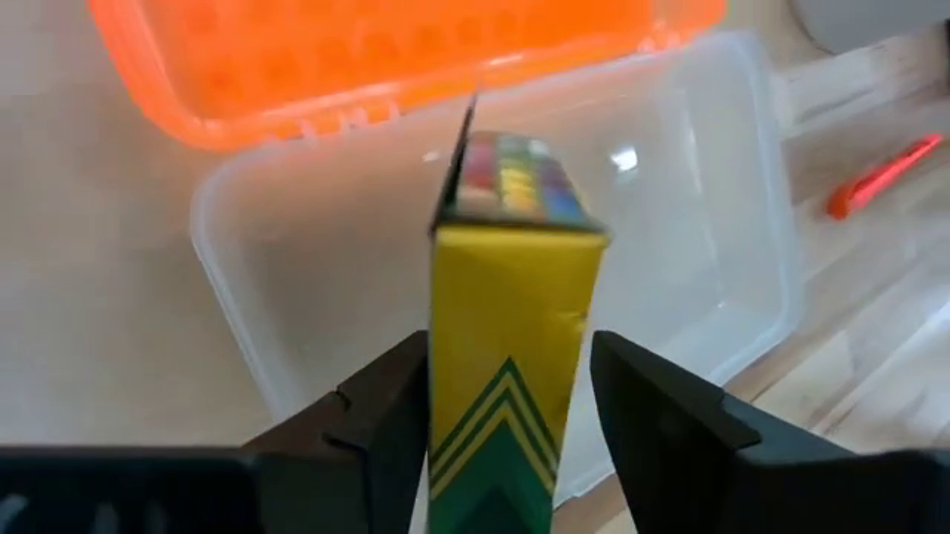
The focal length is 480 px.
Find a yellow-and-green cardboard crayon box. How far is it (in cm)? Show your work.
Pixel: (520, 239)
Endpoints: (430, 330), (581, 337)
Size in the image = √((581 − 430)² + (337 − 330)²) = 151 px
True size ≈ 2.4 cm
Distance = focal length × true size / size in the image = 480 × 2.4 / 151 = 7.6 cm
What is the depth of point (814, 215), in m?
0.295
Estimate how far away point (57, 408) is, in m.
0.136
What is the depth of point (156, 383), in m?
0.146
